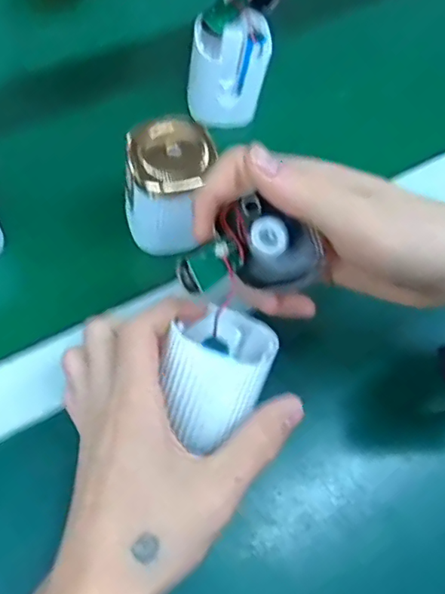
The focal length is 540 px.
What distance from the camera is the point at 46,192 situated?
421 millimetres

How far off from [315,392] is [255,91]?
231 mm

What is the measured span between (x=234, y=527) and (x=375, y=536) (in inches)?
3.26

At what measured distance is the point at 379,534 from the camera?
32.0 cm

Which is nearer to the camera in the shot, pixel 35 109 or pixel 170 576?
pixel 170 576

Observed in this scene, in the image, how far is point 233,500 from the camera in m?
0.236

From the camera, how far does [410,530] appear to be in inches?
12.72

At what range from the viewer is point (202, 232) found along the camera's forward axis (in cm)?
26.5

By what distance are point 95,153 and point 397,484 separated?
0.328 meters

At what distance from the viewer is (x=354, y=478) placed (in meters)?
0.326

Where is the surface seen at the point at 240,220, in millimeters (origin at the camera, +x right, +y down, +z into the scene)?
(8, -40, 280)

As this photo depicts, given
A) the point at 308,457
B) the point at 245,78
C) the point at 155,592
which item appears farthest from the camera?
the point at 245,78

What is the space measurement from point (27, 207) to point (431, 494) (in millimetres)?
344

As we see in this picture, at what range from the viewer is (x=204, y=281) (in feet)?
0.838

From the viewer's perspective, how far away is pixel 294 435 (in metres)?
0.334

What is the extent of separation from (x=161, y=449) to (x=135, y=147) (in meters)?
0.179

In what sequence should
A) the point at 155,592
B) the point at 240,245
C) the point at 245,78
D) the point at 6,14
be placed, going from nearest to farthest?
the point at 155,592, the point at 240,245, the point at 245,78, the point at 6,14

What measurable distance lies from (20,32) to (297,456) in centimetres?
43.1

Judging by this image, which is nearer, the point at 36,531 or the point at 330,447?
the point at 36,531

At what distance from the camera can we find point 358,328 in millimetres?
390

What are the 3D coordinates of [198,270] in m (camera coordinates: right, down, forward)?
(-0.012, -0.013, 0.255)

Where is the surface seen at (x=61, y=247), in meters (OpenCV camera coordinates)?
(-0.128, -0.039, 0.416)

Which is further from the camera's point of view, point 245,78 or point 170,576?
point 245,78
